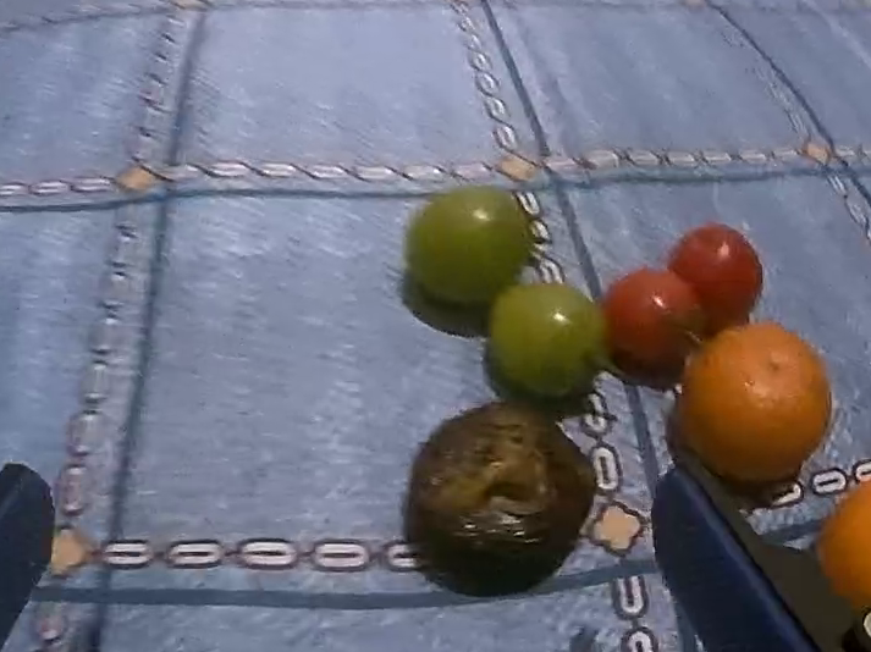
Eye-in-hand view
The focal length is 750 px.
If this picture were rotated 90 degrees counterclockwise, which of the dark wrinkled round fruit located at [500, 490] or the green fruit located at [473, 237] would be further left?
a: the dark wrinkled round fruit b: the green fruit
b
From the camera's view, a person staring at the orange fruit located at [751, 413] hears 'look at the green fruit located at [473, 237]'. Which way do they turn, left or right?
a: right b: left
b
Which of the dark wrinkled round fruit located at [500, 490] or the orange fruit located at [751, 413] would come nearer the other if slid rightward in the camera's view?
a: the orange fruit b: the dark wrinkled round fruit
b
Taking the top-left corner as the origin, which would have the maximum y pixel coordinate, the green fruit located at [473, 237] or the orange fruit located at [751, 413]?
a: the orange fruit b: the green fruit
a
